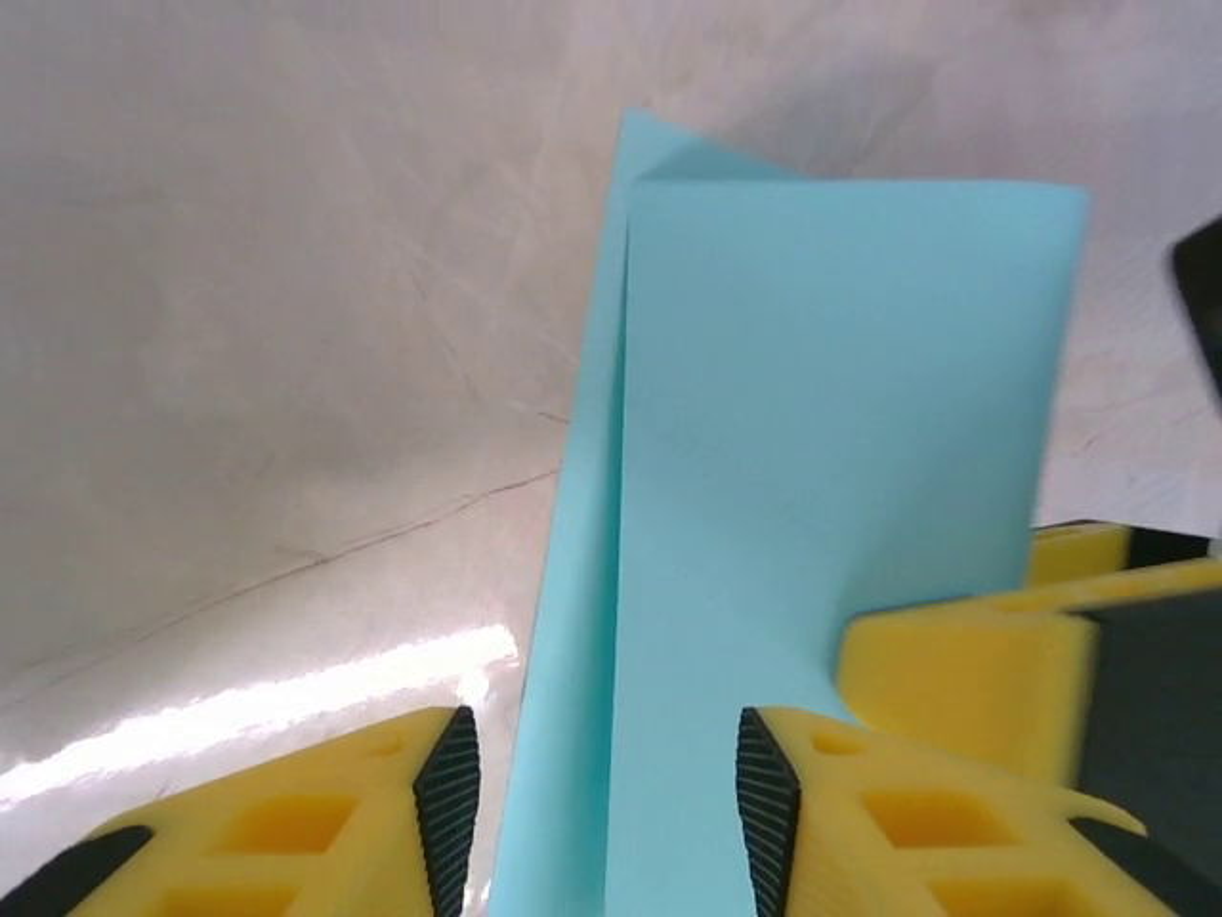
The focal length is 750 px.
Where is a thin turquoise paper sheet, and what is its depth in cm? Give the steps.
Location: (732, 371)
Endpoints: (557, 513), (984, 589)
Size in pixels = sqrt((984 - 557)^2 + (589 - 513)^2) = 434 px
Real size ≈ 7.8 cm
Distance = focal length * real size / size in pixels = 750 * 7.8 / 434 = 13.5 cm
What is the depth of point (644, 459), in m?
0.123
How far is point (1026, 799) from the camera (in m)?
0.065
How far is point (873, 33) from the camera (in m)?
0.156
